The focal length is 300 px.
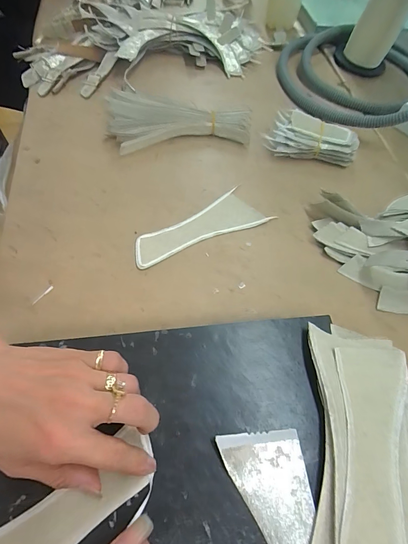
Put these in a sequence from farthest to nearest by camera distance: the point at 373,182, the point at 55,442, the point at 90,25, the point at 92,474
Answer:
1. the point at 90,25
2. the point at 373,182
3. the point at 92,474
4. the point at 55,442

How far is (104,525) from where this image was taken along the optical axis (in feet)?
0.659

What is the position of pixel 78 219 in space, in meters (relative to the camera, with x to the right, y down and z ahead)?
(-0.145, -0.060, 0.350)

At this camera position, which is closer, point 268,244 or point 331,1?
point 268,244

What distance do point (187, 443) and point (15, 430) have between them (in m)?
0.118

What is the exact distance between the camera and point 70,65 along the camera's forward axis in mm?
468

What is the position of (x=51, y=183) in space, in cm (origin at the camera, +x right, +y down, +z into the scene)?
(-18.8, -10.9, 37.2)

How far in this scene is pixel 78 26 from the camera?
50.2 centimetres

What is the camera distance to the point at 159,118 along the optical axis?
41.0 centimetres

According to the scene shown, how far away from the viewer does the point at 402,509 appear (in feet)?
0.656

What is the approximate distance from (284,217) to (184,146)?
0.574 feet

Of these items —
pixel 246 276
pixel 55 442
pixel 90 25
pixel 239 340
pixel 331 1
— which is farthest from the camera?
pixel 331 1

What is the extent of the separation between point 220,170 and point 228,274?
0.539ft

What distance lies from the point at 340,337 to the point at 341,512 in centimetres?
12.8

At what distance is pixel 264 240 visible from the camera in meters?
0.357

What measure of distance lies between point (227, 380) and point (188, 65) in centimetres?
52.8

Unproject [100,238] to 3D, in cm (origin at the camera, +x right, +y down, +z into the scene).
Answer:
(-11.7, -3.8, 34.0)

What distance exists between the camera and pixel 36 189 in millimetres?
364

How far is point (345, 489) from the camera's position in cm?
20.9

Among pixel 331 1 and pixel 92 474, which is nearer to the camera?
pixel 92 474

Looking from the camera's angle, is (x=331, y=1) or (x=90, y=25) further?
(x=331, y=1)

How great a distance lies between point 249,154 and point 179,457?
0.374m

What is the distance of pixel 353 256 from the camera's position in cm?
33.7
